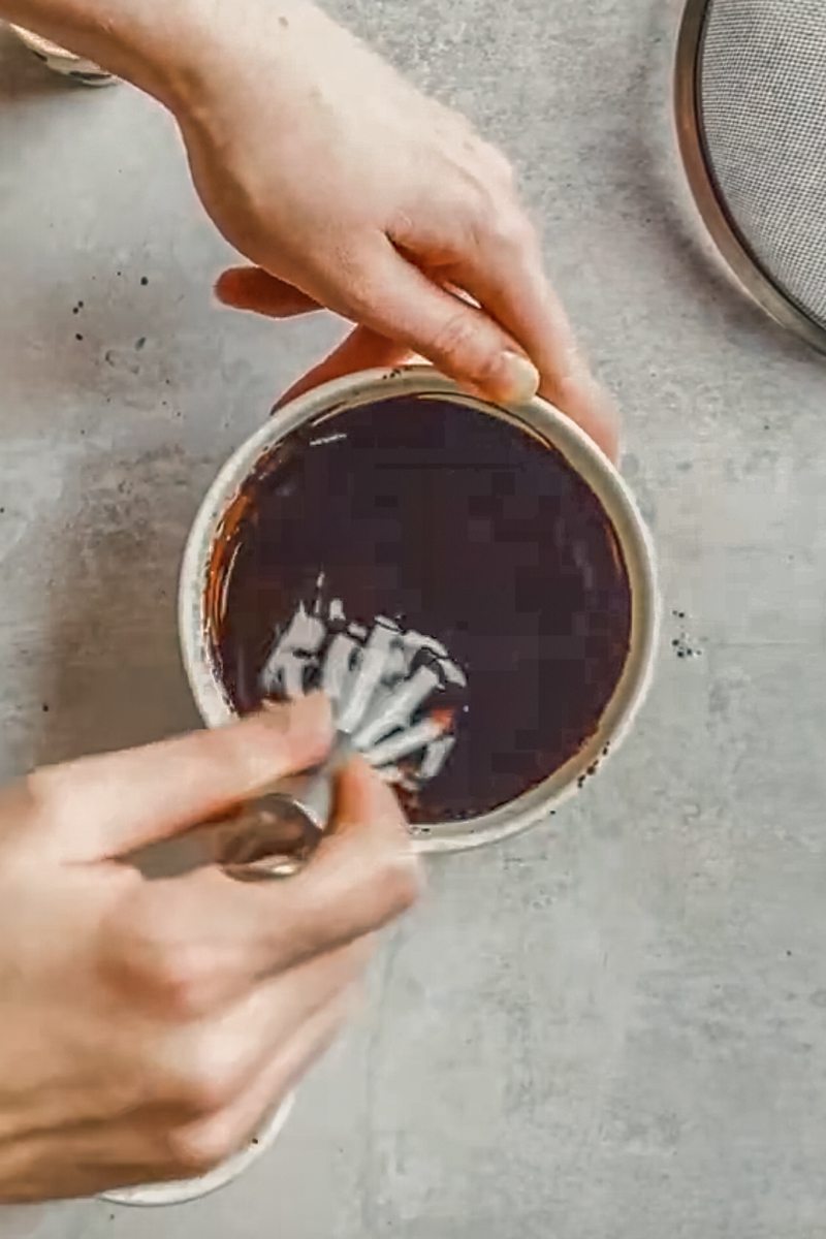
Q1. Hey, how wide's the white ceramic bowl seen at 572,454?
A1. 15.0 cm

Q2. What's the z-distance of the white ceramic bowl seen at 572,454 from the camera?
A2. 76.5 cm

